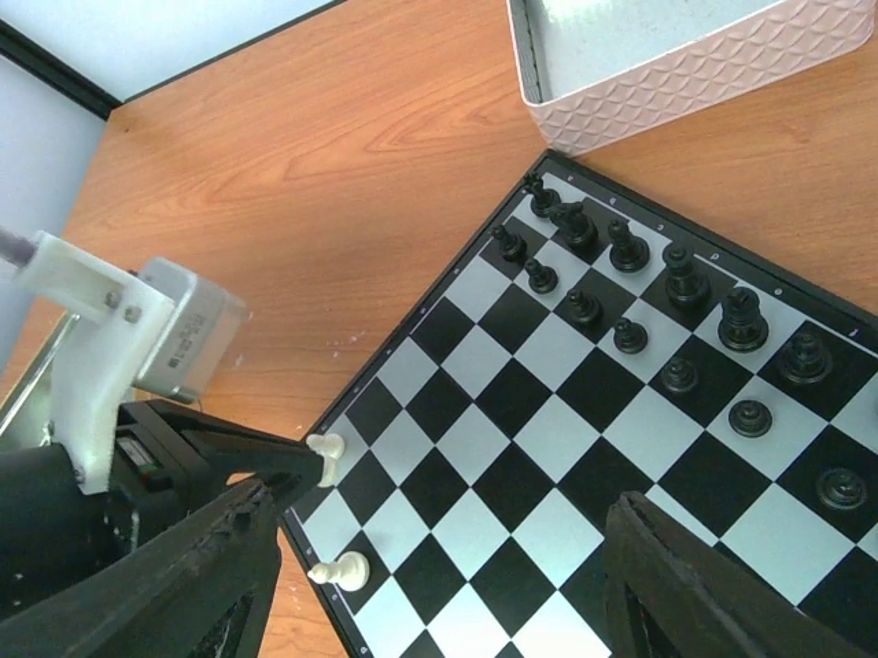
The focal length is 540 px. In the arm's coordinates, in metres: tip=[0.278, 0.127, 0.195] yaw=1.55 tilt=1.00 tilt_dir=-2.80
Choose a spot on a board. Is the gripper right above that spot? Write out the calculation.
Board: pixel (498, 424)
Where the gripper would land: (639, 542)
Gap right in the image: about -0.062 m
Gap up in the image: about 0.059 m
Image right, in the arm's axes = (cos(yaw), sin(yaw)) = (cos(1.55), sin(1.55)) = (0.021, 1.000)
Image up, in the arm's axes = (-sin(yaw), cos(yaw)) = (-1.000, 0.021)
Move = gap right * image right + gap up * image up = -0.062 * (0.021, 1.000) + 0.059 * (-1.000, 0.021) = (-0.060, -0.061) m
New position = tip + move = (0.278, 0.127) + (-0.060, -0.061) = (0.218, 0.066) m
Distance to move = sqrt((-0.060)^2 + (-0.061)^2) = 0.086 m
Lined up (within 0.02 m)? 0.086 >= 0.02, so no
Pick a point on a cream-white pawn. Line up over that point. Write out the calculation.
Cream-white pawn: pixel (349, 572)
Where the gripper would land: (639, 542)
Gap right in the image: about -0.146 m
Gap up in the image: about -0.012 m
Image right, in the arm's axes = (cos(yaw), sin(yaw)) = (cos(1.55), sin(1.55)) = (0.021, 1.000)
Image up, in the arm's axes = (-sin(yaw), cos(yaw)) = (-1.000, 0.021)
Move = gap right * image right + gap up * image up = -0.146 * (0.021, 1.000) + (-0.012) * (-1.000, 0.021) = (0.009, -0.146) m
New position = tip + move = (0.278, 0.127) + (0.009, -0.146) = (0.287, -0.019) m
Distance to move = sqrt(0.009^2 + (-0.146)^2) = 0.146 m
Already lined up (within 0.02 m)? 0.146 >= 0.02, so no
